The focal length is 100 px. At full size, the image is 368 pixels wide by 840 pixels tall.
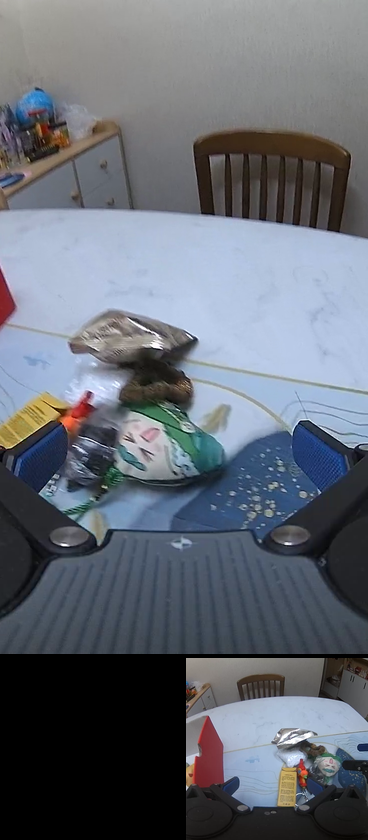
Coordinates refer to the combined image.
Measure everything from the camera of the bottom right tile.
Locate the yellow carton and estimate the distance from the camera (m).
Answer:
(287, 790), 0.175 m

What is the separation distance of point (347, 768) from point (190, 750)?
0.401 metres

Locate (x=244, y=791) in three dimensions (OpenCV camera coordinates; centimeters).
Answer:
(-6.8, 8.9, 20.1)

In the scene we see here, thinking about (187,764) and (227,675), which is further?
(227,675)

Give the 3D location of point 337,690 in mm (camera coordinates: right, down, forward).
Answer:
(1505, -1470, 1992)

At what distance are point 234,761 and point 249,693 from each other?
2.952 feet

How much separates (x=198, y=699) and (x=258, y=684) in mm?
578

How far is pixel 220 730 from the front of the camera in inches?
12.75

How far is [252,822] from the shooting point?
0.046 meters

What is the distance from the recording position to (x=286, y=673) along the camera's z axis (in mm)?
911

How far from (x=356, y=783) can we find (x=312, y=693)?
1273mm

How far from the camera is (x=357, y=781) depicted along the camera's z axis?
20.9 centimetres

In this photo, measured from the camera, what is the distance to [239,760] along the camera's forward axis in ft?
0.819

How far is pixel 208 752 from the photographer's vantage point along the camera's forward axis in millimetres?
171

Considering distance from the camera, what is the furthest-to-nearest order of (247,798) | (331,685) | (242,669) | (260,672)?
1. (331,685)
2. (260,672)
3. (242,669)
4. (247,798)

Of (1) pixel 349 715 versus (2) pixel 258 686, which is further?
(2) pixel 258 686

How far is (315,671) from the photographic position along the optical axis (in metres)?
0.915

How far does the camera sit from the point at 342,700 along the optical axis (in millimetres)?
1943
